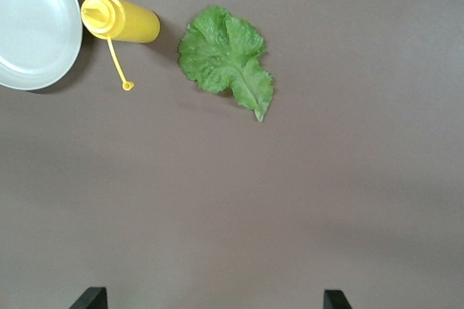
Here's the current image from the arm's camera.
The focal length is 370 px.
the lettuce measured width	14.3 centimetres
